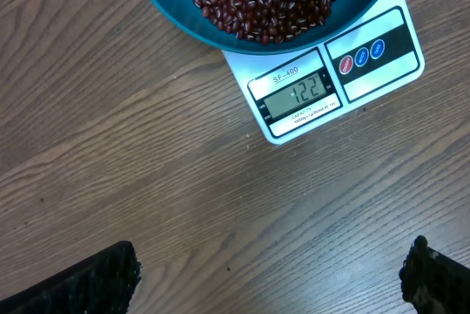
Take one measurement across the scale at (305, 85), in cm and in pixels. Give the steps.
Real span: about 15.5 cm
Opposite edges: (246, 100), (419, 42)
Apparent span = sqrt((419 - 246)^2 + (100 - 42)^2) = 182 px
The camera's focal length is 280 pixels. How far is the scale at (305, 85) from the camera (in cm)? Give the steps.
Depth = focal length * real span / apparent span = 280 * 15.5 / 182 = 23.8 cm
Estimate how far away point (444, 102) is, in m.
0.26
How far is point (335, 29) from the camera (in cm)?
17.6
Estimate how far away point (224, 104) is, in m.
0.27
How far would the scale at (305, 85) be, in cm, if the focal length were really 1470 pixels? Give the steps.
Depth = focal length * real span / apparent span = 1470 * 15.5 / 182 = 125.2 cm
